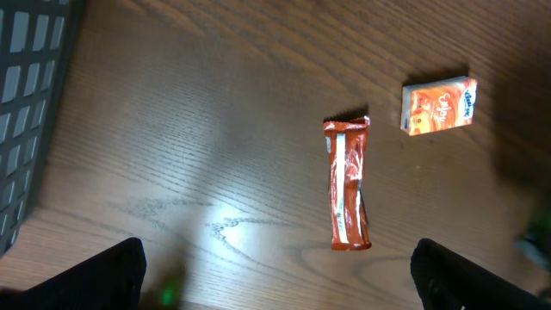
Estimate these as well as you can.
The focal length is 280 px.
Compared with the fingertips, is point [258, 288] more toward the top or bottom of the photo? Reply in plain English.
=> Point [258, 288] is closer to the bottom edge than the fingertips.
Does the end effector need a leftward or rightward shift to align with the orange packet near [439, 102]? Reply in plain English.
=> To bring the tool in line with the orange packet near [439, 102], nudge it right.
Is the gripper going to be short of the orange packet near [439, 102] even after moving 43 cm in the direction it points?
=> Nope.
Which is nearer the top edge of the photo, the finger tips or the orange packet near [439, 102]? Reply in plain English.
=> The orange packet near [439, 102] is nearer the top of the photo than the finger tips.
